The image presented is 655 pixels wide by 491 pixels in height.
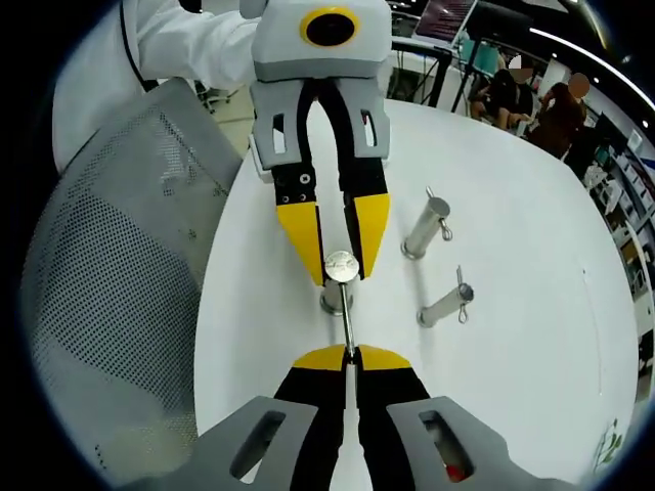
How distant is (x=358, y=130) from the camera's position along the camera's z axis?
0.365 ft

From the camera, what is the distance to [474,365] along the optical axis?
0.146 metres

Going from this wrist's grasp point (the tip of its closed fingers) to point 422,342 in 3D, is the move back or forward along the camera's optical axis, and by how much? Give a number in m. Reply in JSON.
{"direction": "forward", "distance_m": 0.033}

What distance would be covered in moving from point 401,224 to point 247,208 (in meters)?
0.167

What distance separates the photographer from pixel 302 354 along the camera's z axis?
0.150 metres

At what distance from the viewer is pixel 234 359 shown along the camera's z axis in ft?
0.467

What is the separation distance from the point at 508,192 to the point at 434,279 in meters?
0.248

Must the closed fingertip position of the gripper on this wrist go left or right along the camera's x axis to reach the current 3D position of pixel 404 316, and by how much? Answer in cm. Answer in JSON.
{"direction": "right", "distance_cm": 5.0}

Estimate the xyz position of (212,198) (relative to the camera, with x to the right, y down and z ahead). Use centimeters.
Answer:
(-16.0, -6.5, 23.3)

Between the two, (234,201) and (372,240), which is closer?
(372,240)

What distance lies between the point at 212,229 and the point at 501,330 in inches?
13.53

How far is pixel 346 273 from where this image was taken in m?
0.117

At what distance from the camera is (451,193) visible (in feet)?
0.837

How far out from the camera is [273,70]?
0.085 meters

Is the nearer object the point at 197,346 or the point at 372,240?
the point at 372,240

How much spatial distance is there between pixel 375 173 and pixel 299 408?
0.115 meters

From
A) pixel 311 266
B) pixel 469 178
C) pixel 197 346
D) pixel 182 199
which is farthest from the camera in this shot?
pixel 469 178

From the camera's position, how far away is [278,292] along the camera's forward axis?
175mm

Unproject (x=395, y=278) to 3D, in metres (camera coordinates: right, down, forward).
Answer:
(0.049, 0.025, 0.188)

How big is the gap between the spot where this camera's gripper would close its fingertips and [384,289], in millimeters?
72

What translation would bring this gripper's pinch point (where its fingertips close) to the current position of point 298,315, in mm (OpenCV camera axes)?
(-37, -10, 41)

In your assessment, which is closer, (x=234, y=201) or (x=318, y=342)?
(x=318, y=342)

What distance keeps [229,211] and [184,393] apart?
0.210 metres

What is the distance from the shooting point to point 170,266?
17.9 centimetres

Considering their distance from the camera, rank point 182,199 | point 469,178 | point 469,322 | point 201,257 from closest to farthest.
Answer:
point 469,322 → point 182,199 → point 201,257 → point 469,178

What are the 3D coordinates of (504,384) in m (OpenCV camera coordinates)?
(0.157, 0.128, 0.133)

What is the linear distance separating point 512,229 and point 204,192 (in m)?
0.408
